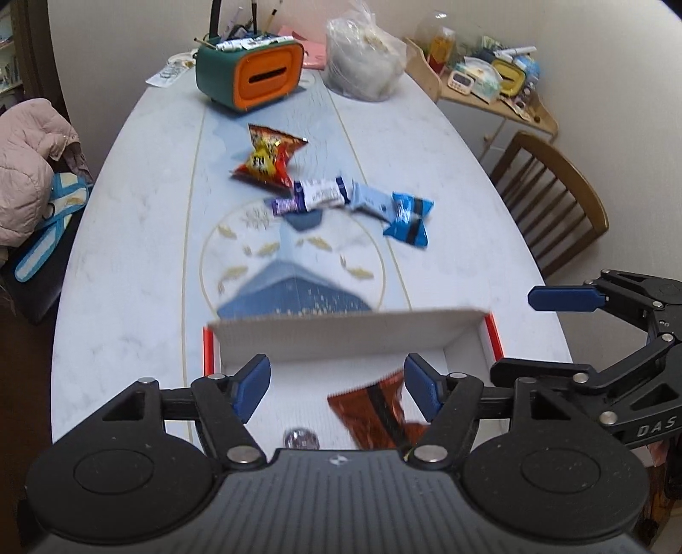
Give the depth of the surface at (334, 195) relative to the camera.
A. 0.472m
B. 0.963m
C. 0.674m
A
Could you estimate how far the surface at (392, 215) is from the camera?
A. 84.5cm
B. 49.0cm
B
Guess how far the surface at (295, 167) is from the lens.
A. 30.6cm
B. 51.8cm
B
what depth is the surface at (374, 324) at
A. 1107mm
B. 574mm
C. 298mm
C
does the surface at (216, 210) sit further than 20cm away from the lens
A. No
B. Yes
B
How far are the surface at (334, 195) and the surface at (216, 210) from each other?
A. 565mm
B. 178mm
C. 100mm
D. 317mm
B
